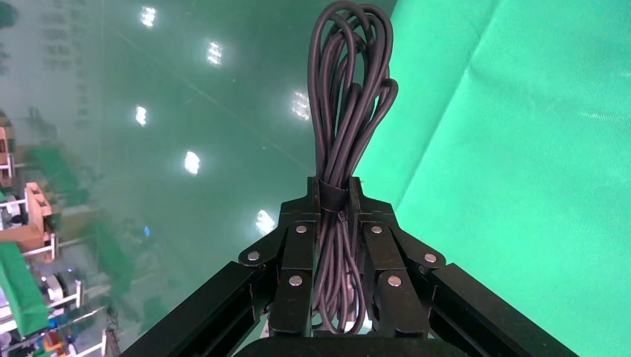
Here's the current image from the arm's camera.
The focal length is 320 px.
Question: What distance is pixel (201, 108) from the camera at? (Unit: m) Roughly is fine. Return JSON.
Answer: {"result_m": 0.66}

Question: Checking: how far is pixel (597, 129) from my camera right now? (Unit: m) Roughly is fine. Return JSON.
Answer: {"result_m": 0.31}

Question: From this vantage point, how far off is pixel (303, 265)? (Unit: m) Roughly is fine. Return JSON.
Answer: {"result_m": 0.10}

Question: Tell me which of pixel (440, 39) and pixel (257, 160) sits nearer to the lens. Return JSON.
Answer: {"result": "pixel (440, 39)"}

Question: What's the camera's distance to pixel (542, 92)? (Unit: m) Roughly is fine. Return JSON.
Answer: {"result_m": 0.33}

Question: What's the camera depth reading for pixel (487, 88)? (Unit: m) Roughly is fine. Return JSON.
Answer: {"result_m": 0.35}

